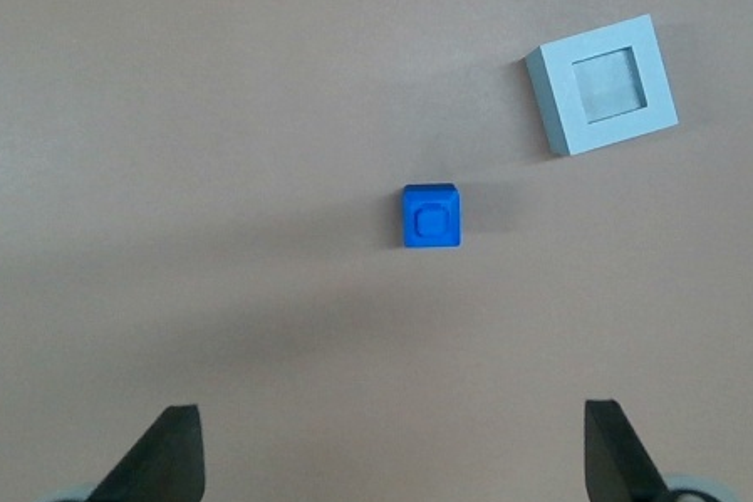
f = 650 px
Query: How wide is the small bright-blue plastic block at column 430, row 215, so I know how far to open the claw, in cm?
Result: 4.6
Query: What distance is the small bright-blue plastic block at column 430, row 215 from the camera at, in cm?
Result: 51.5
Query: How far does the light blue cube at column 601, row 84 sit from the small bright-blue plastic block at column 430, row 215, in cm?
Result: 17.2
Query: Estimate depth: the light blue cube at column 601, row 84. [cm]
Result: 51.8
